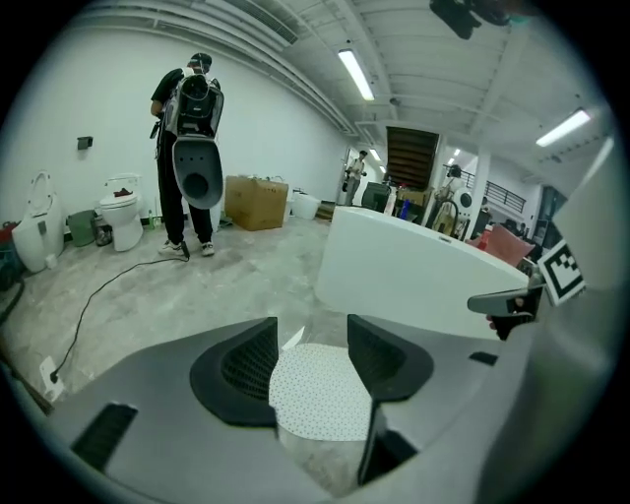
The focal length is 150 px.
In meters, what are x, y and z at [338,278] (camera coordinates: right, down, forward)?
(0.133, 0.165, 0.795)

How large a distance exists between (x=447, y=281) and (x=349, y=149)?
5.138 metres

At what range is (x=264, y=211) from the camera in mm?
1809

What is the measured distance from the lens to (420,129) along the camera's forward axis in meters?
2.387

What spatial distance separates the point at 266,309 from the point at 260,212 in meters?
1.366

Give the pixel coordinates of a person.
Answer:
(168, 207)

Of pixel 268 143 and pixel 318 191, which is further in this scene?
pixel 318 191

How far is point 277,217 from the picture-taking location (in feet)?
6.631

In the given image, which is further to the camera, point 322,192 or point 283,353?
point 322,192

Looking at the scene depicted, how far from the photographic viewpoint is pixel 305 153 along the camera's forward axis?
2988 millimetres

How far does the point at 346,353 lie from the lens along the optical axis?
22.19 inches

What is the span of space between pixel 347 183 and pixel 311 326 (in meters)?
3.894

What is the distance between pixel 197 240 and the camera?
1232mm

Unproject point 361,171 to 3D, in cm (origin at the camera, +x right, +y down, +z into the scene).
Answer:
(127.7, -203.7, 360.2)

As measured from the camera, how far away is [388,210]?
1.157 m

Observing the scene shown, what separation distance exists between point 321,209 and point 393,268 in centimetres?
330.5

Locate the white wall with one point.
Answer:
[89,107]

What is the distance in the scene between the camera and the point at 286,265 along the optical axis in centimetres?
120.4

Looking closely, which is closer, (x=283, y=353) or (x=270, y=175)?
(x=283, y=353)
